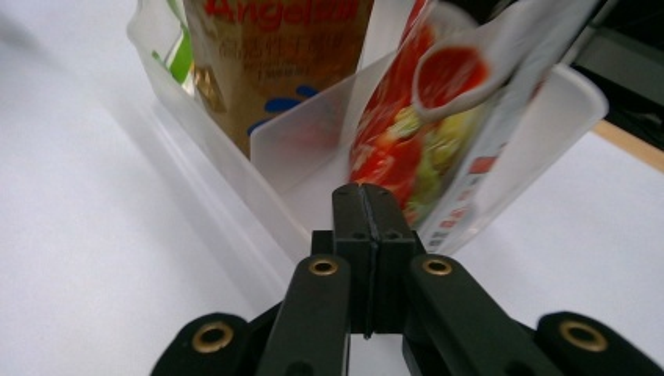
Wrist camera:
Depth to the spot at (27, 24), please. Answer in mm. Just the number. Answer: 271
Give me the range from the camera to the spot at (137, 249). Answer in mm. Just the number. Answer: 172
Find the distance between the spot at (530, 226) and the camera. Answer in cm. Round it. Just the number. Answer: 22
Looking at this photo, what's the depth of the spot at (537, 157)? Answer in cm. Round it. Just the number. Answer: 18
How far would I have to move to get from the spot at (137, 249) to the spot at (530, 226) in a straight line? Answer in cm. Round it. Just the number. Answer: 23
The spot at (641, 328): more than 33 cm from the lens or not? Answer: No.
